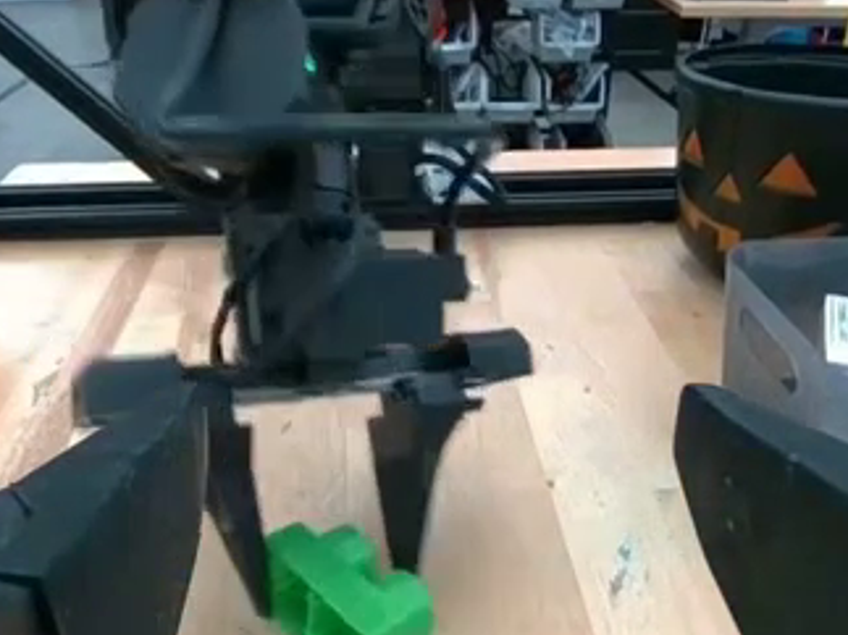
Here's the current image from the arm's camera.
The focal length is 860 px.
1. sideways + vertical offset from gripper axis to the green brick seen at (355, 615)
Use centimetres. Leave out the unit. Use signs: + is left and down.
(+1.5, +15.1)
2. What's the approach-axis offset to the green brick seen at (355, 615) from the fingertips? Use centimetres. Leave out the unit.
13.2
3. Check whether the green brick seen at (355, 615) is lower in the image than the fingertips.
yes
